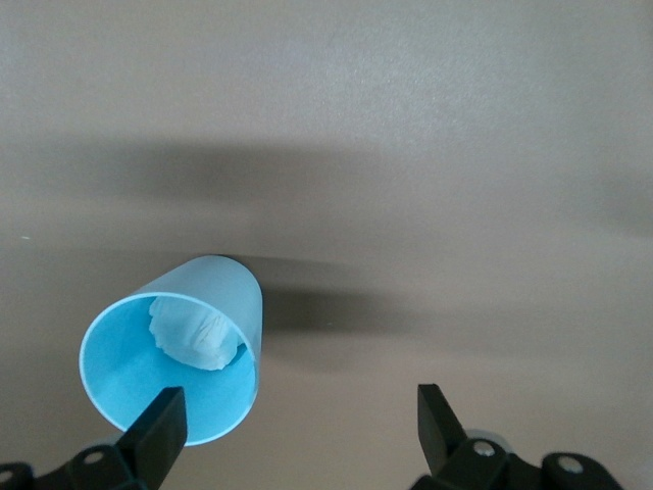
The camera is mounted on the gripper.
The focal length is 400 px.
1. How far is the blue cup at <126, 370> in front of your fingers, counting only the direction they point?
About 38 millimeters along the axis.
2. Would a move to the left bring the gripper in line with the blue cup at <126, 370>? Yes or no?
Yes
